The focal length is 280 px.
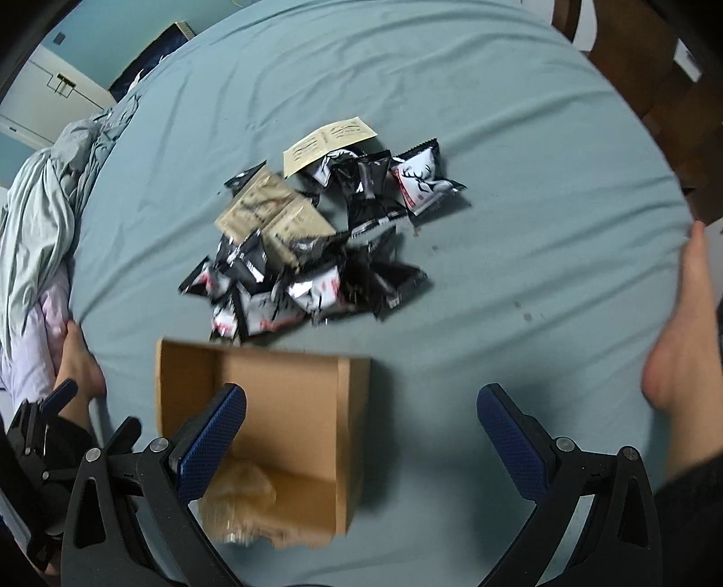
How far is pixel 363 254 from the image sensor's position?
22.1 cm

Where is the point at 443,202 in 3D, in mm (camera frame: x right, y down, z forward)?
(72, -91, 225)

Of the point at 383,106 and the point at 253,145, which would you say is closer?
the point at 383,106

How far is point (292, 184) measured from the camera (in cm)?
26.5

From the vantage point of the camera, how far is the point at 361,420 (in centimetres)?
20.2

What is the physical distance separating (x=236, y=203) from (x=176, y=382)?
173 mm

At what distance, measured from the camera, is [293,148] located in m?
0.261

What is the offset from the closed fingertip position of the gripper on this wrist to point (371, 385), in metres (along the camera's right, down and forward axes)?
(0.008, 0.029, 0.098)

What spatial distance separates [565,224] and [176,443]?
0.975 feet

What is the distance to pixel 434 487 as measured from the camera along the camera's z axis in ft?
0.664

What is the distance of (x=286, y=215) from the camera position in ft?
0.760

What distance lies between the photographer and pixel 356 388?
0.610 ft

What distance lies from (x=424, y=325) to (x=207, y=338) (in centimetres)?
22.4

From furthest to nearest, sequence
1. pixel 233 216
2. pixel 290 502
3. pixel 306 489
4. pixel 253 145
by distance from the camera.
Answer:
1. pixel 253 145
2. pixel 233 216
3. pixel 306 489
4. pixel 290 502

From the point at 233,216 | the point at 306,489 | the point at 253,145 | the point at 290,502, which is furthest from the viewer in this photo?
the point at 253,145

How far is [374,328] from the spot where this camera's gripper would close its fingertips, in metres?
0.103

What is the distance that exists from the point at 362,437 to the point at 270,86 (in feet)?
1.477

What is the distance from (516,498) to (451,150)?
331 millimetres

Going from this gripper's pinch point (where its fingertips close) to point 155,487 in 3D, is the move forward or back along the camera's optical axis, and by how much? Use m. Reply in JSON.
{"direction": "back", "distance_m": 0.083}

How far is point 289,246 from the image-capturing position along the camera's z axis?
23.7cm

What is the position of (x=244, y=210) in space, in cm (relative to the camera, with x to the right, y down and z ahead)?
(-10.4, -8.7, 22.7)

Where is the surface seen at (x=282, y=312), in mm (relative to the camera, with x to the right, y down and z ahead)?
(-65, 5, 229)

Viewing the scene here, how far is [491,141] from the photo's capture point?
0.216m

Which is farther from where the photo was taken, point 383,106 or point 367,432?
point 383,106

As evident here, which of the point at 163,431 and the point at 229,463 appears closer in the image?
the point at 163,431

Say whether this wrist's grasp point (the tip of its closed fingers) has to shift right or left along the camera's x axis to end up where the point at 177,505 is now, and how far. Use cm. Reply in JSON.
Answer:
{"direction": "left", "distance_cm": 4.5}

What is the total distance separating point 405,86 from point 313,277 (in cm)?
24.8
